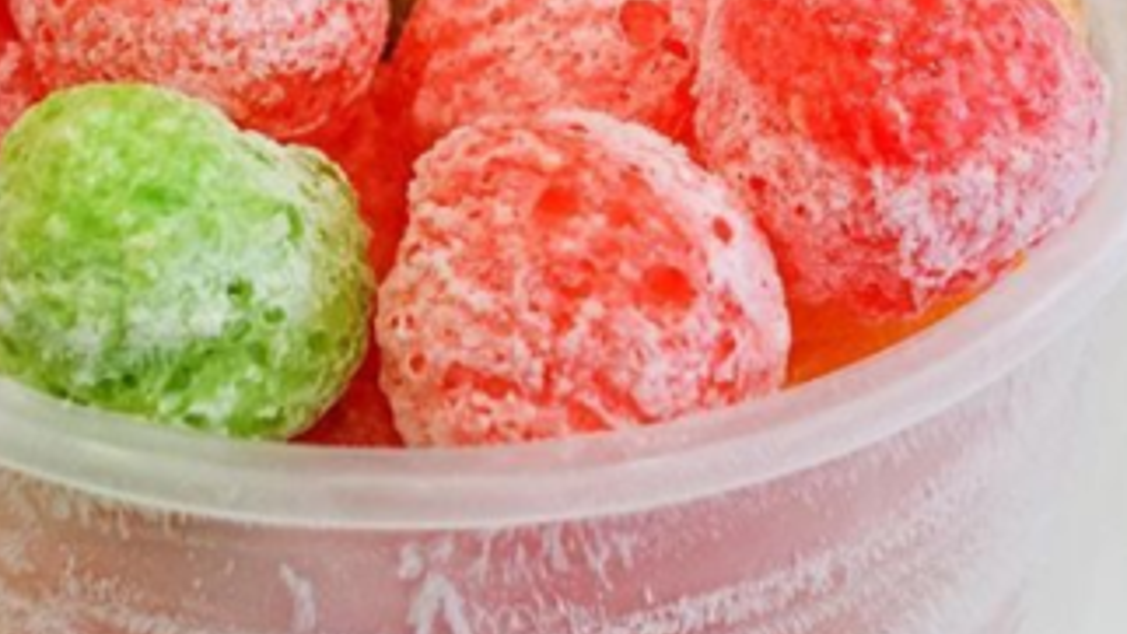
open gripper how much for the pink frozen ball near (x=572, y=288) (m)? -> 0.028 m wide.
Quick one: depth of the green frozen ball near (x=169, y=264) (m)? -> Approximately 0.287 m.
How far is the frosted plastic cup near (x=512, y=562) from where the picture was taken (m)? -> The depth is 0.284 m.
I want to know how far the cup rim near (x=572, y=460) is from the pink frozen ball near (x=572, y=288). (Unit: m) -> Straight line: 0.013 m.
